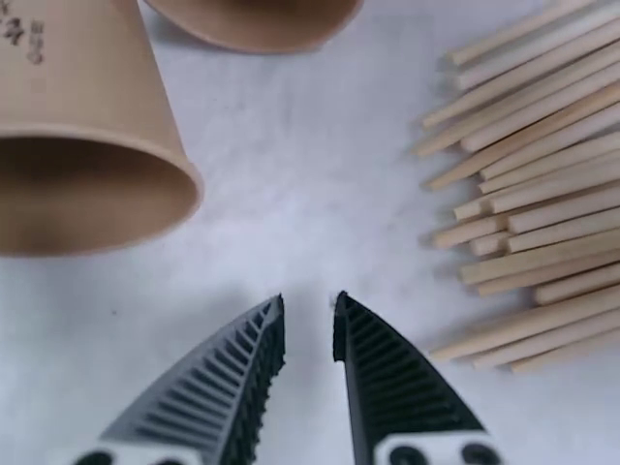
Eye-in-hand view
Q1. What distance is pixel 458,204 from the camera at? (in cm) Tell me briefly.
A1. 14 cm, roughly.

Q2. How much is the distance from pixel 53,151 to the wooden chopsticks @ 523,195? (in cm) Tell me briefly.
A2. Looks like 15 cm.

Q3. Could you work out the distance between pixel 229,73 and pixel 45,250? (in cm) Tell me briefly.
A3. Around 9 cm.

